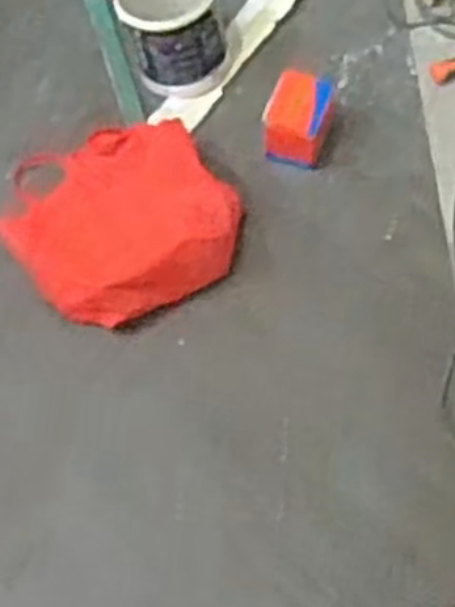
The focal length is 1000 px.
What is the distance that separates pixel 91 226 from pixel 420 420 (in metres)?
0.600

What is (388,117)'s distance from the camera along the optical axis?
1754mm

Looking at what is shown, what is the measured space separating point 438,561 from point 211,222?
1.992 ft

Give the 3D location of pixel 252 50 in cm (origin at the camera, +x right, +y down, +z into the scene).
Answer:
(4.5, -46.3, 180.1)

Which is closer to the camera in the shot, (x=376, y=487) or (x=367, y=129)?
(x=376, y=487)

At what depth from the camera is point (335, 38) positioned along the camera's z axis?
1845 mm

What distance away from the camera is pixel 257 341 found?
1590mm

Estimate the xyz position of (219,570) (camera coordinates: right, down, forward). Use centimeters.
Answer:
(-1.0, 36.8, 142.7)

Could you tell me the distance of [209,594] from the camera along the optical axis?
1408 mm

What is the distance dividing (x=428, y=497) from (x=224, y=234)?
0.512m

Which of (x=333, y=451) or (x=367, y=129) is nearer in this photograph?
(x=333, y=451)

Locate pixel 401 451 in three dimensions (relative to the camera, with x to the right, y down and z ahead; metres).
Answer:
(0.257, 0.216, 1.485)

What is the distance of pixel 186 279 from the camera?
5.223ft

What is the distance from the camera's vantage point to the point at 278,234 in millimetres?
1693

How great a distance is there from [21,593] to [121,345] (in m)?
0.382

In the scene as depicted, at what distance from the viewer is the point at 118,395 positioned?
5.047 feet

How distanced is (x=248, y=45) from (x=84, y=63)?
31.2 centimetres

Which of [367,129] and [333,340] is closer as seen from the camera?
[333,340]

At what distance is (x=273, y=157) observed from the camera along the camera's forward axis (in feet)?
5.712

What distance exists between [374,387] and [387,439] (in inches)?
3.34

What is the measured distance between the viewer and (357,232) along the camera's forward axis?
1.671 metres
